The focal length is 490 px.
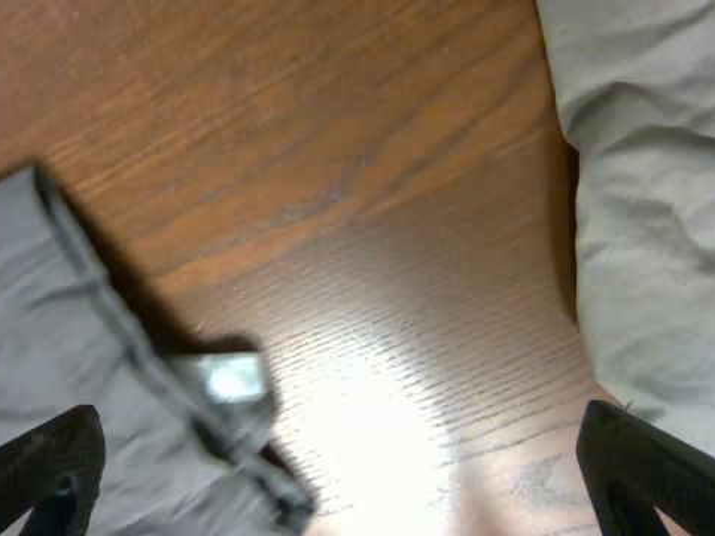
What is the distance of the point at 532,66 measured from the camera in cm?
24.1

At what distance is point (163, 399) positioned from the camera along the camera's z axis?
299 millimetres

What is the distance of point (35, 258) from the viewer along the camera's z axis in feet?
0.914

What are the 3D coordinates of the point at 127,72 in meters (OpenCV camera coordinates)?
(-0.122, -0.104, 0.250)

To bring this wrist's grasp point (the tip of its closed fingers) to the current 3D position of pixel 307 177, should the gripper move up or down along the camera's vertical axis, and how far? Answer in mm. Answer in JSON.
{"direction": "up", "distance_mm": 83}

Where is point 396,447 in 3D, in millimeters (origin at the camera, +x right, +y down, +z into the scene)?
(24, 110, 298)

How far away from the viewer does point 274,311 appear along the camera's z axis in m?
0.280

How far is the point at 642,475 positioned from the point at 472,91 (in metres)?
0.210

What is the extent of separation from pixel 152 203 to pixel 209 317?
0.073 meters

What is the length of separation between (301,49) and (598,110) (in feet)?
0.479

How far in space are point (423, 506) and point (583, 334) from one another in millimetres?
150

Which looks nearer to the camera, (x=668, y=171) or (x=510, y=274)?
(x=668, y=171)

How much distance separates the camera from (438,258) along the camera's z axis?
0.268 m

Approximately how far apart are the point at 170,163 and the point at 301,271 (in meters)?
0.094

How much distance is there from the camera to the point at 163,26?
24.3 cm

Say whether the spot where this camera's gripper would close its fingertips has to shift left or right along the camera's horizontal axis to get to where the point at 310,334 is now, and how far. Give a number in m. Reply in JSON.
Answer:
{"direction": "left", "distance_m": 0.023}

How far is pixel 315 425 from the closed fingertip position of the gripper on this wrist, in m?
0.213

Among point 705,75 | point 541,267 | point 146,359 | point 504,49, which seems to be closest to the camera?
point 705,75

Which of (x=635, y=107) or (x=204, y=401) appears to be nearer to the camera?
(x=635, y=107)

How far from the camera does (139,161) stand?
0.262 meters

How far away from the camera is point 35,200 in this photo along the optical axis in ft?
0.880

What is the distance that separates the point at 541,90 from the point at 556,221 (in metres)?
0.067

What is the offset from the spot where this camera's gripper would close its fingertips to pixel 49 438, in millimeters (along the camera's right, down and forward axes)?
(-49, -5, -14)

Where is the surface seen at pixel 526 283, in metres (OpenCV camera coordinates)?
(0.092, 0.009, 0.269)

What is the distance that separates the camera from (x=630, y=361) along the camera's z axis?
0.795ft

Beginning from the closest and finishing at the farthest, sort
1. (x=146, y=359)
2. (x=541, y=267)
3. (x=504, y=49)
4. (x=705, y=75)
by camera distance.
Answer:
(x=705, y=75), (x=504, y=49), (x=541, y=267), (x=146, y=359)

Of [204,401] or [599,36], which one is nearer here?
[599,36]
